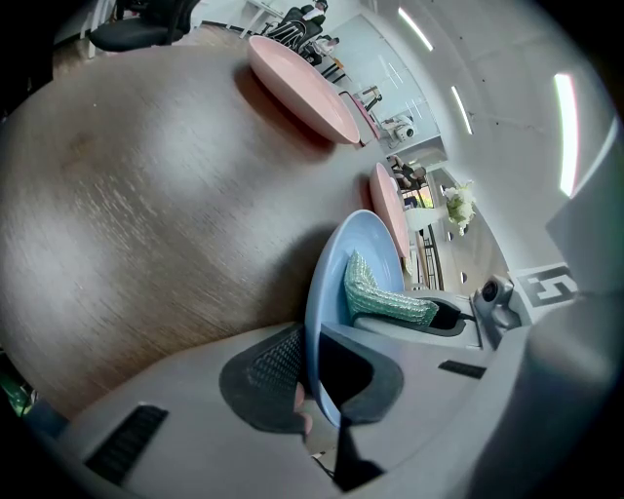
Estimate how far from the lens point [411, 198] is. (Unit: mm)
2778 millimeters, roughly.
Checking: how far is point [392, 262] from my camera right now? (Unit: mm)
Roughly 235 millimeters.
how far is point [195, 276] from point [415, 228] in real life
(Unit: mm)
About 721 millimeters apart.
